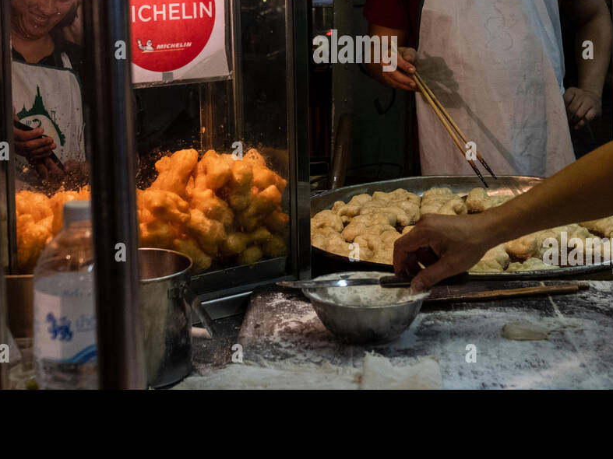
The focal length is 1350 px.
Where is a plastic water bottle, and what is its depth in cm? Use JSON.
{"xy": [65, 304], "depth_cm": 181.3}
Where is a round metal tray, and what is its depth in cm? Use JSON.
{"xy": [510, 190], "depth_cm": 308.2}
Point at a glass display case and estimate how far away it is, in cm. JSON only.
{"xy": [176, 89], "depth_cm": 232.2}
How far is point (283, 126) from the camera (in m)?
2.410
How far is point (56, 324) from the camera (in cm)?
181.7
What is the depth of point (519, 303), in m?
2.250
